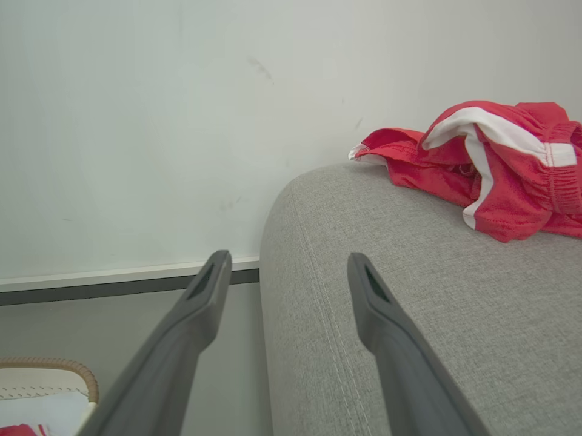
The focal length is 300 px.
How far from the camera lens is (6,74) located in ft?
1.29

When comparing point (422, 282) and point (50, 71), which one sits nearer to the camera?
point (422, 282)

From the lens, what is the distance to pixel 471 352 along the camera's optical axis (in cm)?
15.7

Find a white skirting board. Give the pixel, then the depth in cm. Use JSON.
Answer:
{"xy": [57, 280], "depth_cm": 57.1}

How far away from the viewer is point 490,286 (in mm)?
190

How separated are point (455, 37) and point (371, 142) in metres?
0.28

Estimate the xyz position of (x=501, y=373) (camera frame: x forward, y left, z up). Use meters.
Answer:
(0.145, -0.112, -0.082)

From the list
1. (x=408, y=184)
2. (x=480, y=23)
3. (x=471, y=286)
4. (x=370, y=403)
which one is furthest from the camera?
(x=480, y=23)

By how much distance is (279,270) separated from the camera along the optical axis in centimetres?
29.3

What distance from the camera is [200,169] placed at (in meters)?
0.51

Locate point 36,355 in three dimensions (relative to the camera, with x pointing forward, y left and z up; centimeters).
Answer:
(49.9, 46.7, -25.0)

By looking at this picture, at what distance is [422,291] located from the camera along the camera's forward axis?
0.20 metres

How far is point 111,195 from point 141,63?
0.22 meters

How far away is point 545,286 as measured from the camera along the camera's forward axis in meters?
0.18

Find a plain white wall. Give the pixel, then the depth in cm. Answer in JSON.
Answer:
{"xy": [87, 121], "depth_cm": 44.3}

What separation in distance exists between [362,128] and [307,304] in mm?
383

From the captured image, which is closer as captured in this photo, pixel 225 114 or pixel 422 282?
pixel 422 282

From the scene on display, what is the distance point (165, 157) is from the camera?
492 mm

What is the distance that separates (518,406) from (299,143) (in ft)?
1.49
